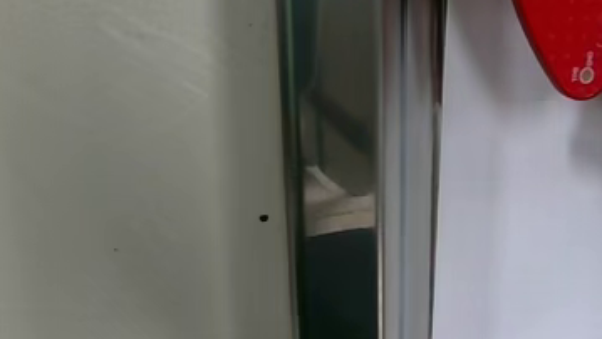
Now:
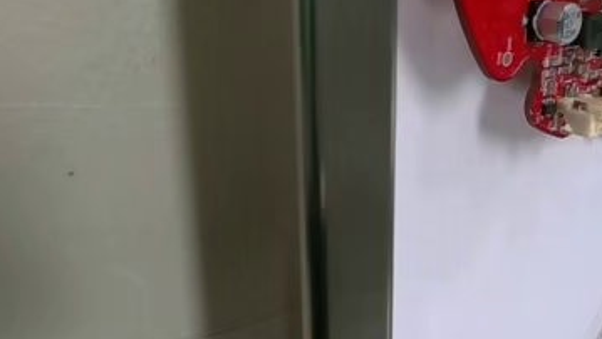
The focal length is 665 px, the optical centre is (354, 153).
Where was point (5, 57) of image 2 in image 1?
out of view
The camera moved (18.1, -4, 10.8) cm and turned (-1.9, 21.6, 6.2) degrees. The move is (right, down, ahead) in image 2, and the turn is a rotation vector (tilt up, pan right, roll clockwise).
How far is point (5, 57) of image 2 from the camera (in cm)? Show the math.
Match in image 1: out of view, so can't triangulate
Depth: about 7.9 cm
